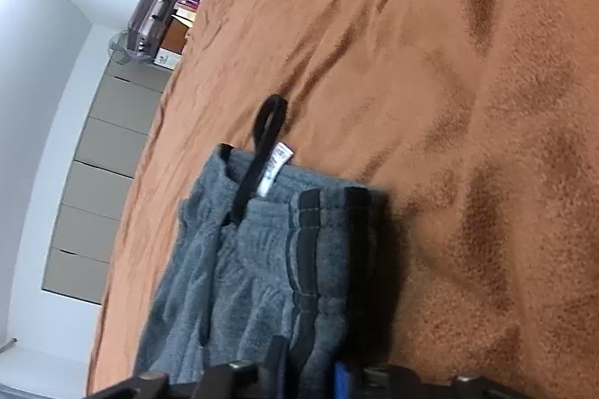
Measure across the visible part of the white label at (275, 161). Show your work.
Actual size ≈ 3.9 cm
Edge pixels: (256, 191), (286, 146)
Apparent size = √((286 − 256)² + (191 − 146)²) = 54 px
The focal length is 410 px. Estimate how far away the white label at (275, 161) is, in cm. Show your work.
Distance from the camera = focal length × actual size ÷ apparent size = 410 × 3.9 ÷ 54 = 29.6 cm
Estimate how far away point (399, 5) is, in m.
0.19
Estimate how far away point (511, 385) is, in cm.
10.0
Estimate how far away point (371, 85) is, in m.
0.20
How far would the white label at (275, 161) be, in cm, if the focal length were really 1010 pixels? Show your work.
Distance from the camera = focal length × actual size ÷ apparent size = 1010 × 3.9 ÷ 54 = 72.9 cm
